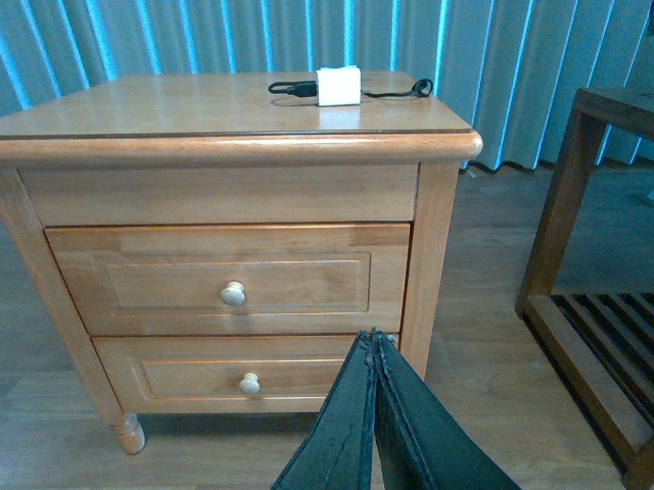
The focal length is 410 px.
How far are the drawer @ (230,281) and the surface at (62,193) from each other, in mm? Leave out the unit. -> 182
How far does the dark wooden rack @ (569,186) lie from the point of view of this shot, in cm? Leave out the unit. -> 72.7
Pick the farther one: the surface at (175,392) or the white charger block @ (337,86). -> surface at (175,392)
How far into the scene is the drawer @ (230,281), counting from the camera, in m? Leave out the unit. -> 0.444
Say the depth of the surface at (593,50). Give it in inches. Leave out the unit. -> 50.0
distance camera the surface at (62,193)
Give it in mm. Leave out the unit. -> 386
